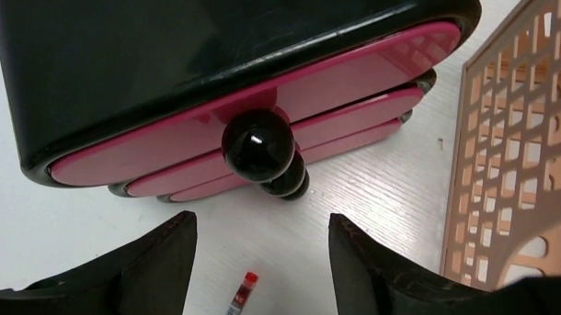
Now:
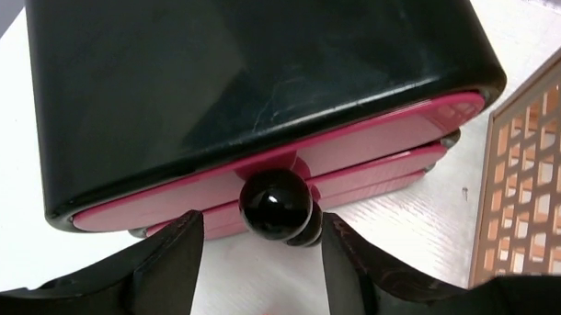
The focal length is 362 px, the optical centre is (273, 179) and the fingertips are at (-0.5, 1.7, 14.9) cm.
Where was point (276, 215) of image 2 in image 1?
[260, 156]
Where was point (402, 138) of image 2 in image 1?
[380, 77]
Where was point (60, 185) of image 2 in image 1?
[34, 130]
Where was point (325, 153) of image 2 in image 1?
[305, 92]
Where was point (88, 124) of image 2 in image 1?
[60, 65]
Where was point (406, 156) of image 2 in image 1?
[383, 100]
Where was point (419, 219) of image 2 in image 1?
[397, 171]
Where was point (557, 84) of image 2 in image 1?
[528, 29]
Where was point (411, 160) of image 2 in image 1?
[388, 105]
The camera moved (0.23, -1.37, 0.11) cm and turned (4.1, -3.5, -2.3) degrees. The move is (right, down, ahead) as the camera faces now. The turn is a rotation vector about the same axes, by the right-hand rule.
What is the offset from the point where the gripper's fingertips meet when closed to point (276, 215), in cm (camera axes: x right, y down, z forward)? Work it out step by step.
In image 1: (260, 156)
Lens distortion: small
Without the rotation = (260, 156) rotated by (-4.1, 3.5, 2.3) degrees = (283, 182)
Disparity in y = 182 − 215 = -33 px
Pixels from centre = 182 − 179 = 3 px
Depth = (focal length × move down − pixels from centre × move ahead) ÷ disparity = (362 × (-1.37) − 3 × 0.11) ÷ (-33) = (-495.94 − 0.33) ÷ (-33) = -496.27 ÷ (-33) = 15.0 cm
Right of the camera = (x − centre x) × depth ÷ focal length = (276 − 273) × 15.0 ÷ 362 = 0.1 cm
Down from the camera = (y − centre y) × depth ÷ focal length = (215 − 179) × 15.0 ÷ 362 = 1.5 cm
From the fingertips = (right, down, depth) − fingertips = (0.1, 1.5, 15.0) − (-0.5, 1.7, 14.9) = (0.6, -0.2, 0.1) cm
Is that point where the fingertips would close? yes
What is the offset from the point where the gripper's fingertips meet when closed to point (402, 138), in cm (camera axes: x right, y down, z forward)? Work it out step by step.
In image 1: (380, 77)
Lens distortion: small
Without the rotation = (380, 77) rotated by (-4.1, 3.5, 2.3) degrees = (406, 107)
Disparity in y = 107 − 138 = -31 px
Pixels from centre = 107 − 179 = -72 px
Depth = (focal length × move down − pixels from centre × move ahead) ÷ disparity = (362 × (-1.37) − (-72) × 0.11) ÷ (-31) = (-495.94 − (-7.92)) ÷ (-31) = -488.02 ÷ (-31) = 15.7 cm
Right of the camera = (x − centre x) × depth ÷ focal length = (402 − 273) × 15.7 ÷ 362 = 5.6 cm
Down from the camera = (y − centre y) × depth ÷ focal length = (138 − 179) × 15.7 ÷ 362 = -1.8 cm
From the fingertips = (right, down, depth) − fingertips = (5.6, -1.8, 15.7) − (-0.5, 1.7, 14.9) = (6.1, -3.5, 0.8) cm
Is that point where the fingertips would close? no
